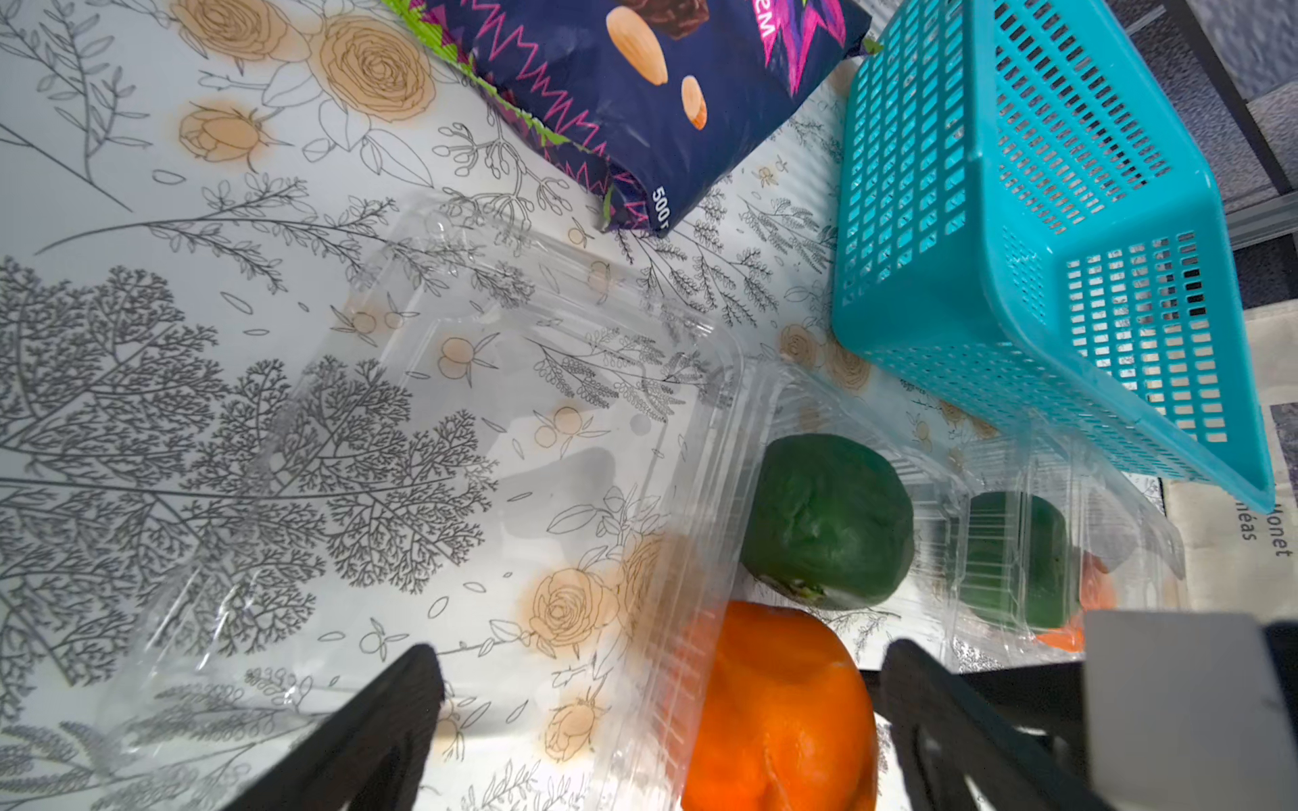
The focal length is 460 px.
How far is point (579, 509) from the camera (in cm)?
18.1
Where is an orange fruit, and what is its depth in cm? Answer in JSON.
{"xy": [786, 753], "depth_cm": 13.8}
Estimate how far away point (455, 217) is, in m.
0.176
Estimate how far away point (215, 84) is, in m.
0.145
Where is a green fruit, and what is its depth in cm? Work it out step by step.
Position in the image: (831, 522)
Edges: (753, 504), (913, 541)
Span in pixels = √((913 − 753)² + (541 − 504)²) = 164 px
Real span ≈ 6.2 cm
Depth = focal length × real span / span in pixels = 460 × 6.2 / 164 = 17.4 cm
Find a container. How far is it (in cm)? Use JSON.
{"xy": [1034, 280], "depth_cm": 40.8}
